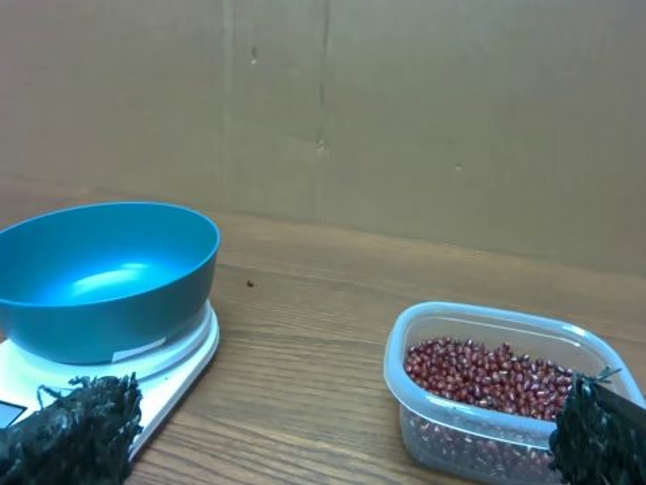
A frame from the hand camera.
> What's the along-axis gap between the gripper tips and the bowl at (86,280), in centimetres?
25.3 cm
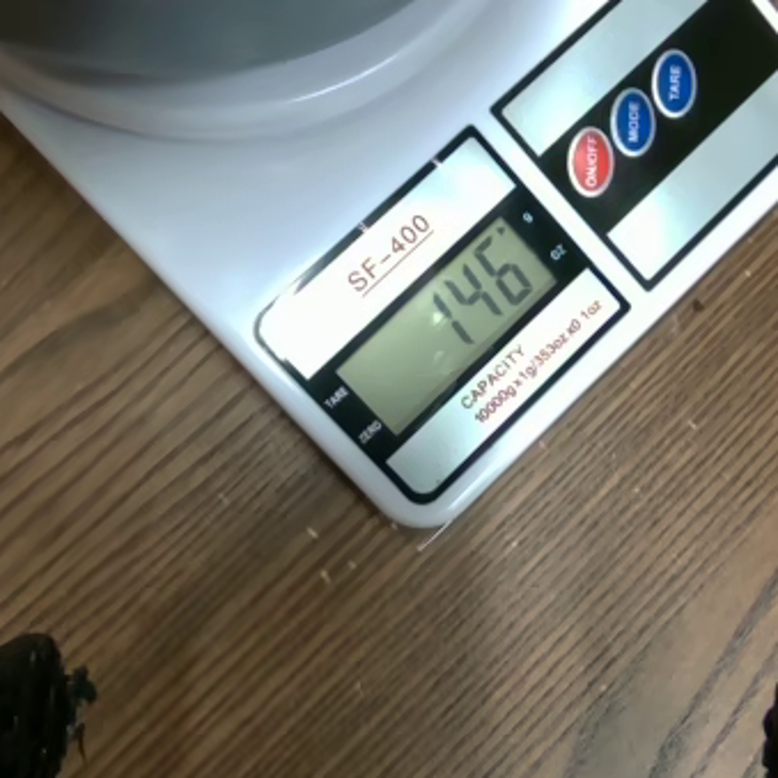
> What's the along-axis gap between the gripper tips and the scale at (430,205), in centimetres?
9.9 cm
